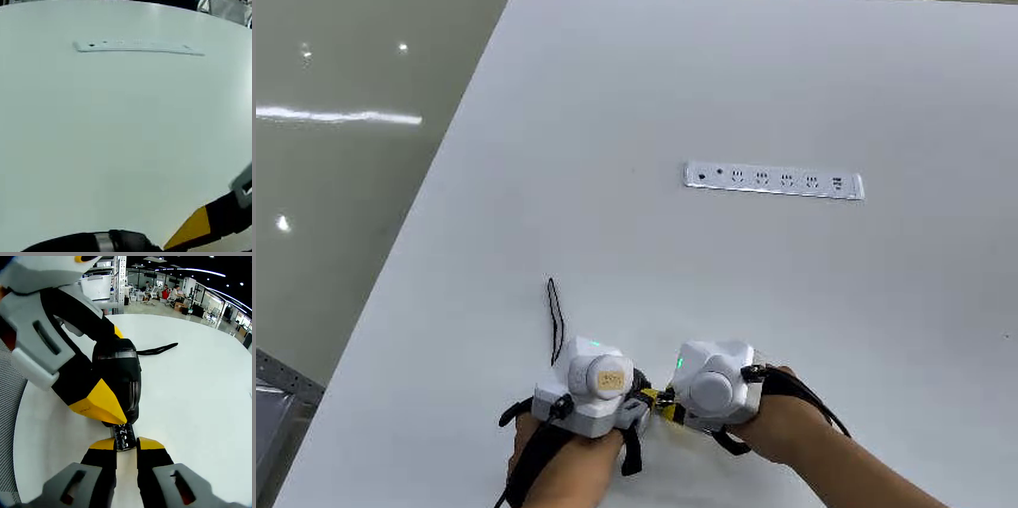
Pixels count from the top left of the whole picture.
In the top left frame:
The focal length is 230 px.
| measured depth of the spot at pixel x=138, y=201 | 7.5 inches |
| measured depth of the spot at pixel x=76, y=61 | 14.6 inches |
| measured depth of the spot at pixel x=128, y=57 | 16.3 inches |
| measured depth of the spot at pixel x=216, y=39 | 26.8 inches |
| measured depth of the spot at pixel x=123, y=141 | 9.5 inches |
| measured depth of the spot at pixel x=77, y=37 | 18.1 inches |
